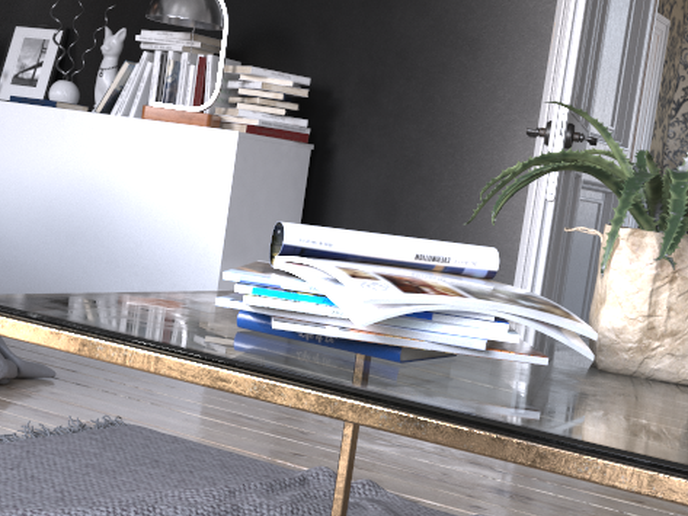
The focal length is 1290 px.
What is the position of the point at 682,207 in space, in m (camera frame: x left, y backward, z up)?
(-0.41, -1.57, 0.06)

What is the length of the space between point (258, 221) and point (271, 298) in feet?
11.9

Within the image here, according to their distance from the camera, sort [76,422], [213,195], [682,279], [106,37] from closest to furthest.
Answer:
1. [682,279]
2. [76,422]
3. [213,195]
4. [106,37]

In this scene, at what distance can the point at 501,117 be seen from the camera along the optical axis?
5081 mm

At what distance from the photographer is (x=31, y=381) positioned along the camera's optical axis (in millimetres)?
4020

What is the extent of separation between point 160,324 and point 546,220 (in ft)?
8.25

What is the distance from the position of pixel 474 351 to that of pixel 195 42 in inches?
162

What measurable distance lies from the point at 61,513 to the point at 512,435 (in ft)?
5.15

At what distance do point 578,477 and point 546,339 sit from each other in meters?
0.85

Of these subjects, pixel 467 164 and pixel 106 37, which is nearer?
pixel 467 164

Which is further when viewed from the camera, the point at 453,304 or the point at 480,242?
the point at 480,242

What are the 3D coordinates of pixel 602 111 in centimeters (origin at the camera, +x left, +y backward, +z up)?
(-105, -526, 60)

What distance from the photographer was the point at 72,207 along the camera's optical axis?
528cm

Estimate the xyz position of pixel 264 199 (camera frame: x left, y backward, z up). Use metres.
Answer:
(0.32, -5.12, 0.23)

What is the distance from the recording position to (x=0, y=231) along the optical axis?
215 inches

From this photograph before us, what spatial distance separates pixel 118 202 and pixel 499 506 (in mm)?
2447

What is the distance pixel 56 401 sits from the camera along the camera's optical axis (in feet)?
12.4

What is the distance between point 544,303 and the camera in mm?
1587

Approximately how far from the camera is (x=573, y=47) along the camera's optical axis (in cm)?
388

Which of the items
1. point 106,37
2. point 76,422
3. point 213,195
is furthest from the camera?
point 106,37

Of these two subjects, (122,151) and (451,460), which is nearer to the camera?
(451,460)

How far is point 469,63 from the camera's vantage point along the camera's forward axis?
5.15 m

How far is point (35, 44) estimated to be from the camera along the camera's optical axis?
6.19 metres
